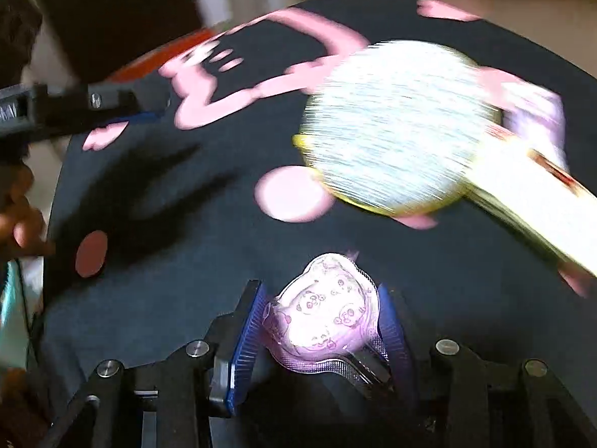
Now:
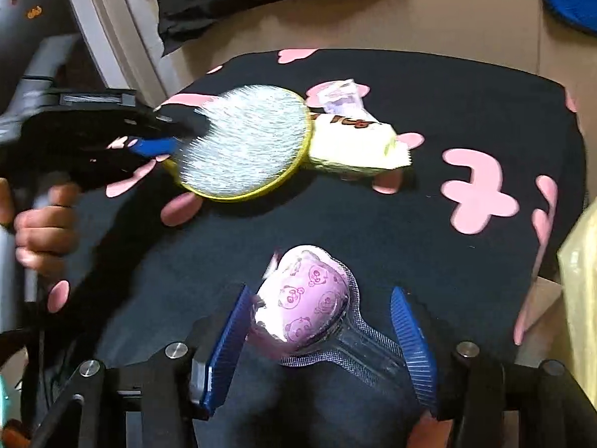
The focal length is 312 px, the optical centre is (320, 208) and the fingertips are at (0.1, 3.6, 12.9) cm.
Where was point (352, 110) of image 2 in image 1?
[549, 144]
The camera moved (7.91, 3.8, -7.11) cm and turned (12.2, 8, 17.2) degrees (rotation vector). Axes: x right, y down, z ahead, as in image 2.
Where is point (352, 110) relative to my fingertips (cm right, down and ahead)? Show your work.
Same point in image 1: (549, 144)
Lens distortion: too large to triangulate
Depth ≈ 25.9 cm
Right of the camera ≈ 2.7 cm
Down from the camera ≈ -8.5 cm
From the fingertips = (right, down, depth) − fingertips = (2.7, -8.5, 25.9) − (0.1, 3.6, 12.9) = (2.6, -12.1, 13.0) cm
Between the fingers? no
